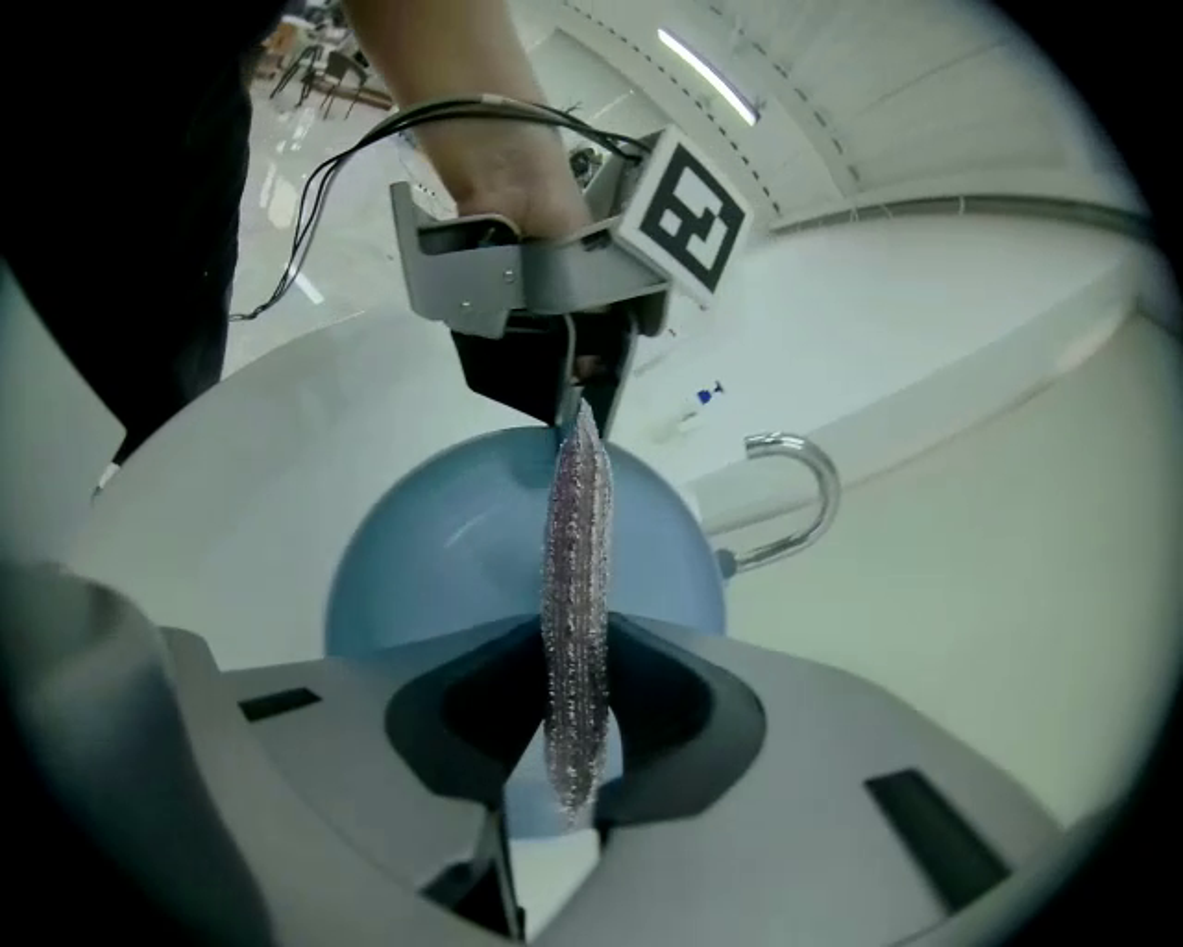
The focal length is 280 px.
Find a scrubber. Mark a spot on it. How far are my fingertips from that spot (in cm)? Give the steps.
Where the fingertips would meet: at (566, 604), depth ≈ 10.7 cm
Scrubber: at (575, 611), depth ≈ 8.5 cm
Forward = object depth − fingertip depth = 8.5 − 10.7 = -2.2 cm
Right of the fingertips ≈ 0.4 cm
Down from the fingertips ≈ -0.9 cm
Distance = √(forward² + right² + down²) = √((-2.2)² + 0.4² + (-0.9)²) = 2.4 cm
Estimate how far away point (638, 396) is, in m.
0.684
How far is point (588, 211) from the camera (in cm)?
9.0
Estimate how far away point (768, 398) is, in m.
0.575
